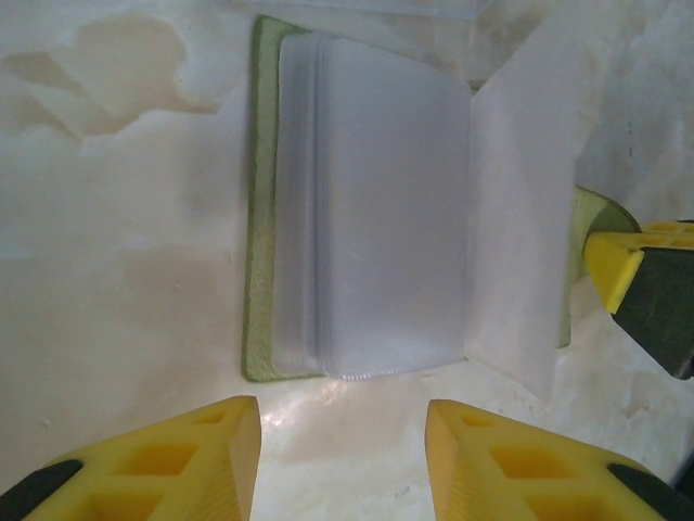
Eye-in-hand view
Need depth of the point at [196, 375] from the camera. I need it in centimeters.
The point at [196, 375] sits about 11.4 cm away.
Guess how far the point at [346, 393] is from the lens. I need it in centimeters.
It's roughly 14.1 cm from the lens.
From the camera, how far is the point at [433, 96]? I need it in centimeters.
Maybe 13.0 cm.
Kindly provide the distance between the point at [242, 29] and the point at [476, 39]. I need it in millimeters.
About 103 mm apart.
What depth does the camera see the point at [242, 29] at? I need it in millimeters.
It's 121 mm away.
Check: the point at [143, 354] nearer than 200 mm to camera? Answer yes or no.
yes
